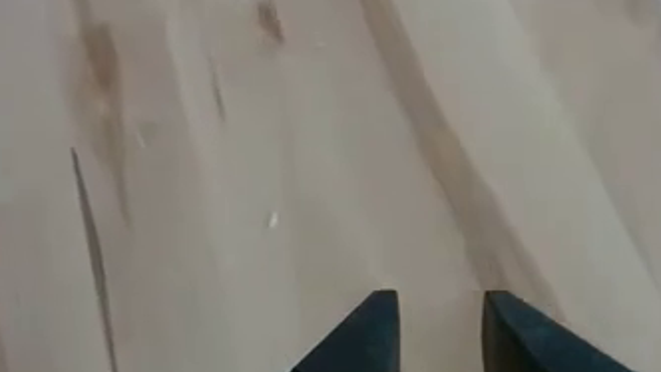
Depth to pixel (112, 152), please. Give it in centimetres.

24.6cm

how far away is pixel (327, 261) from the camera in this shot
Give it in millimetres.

219mm

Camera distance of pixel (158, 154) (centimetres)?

24.3cm

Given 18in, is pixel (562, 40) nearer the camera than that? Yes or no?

Yes

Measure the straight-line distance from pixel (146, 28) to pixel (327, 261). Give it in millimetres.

123mm

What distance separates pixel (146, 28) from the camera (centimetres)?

26.8cm

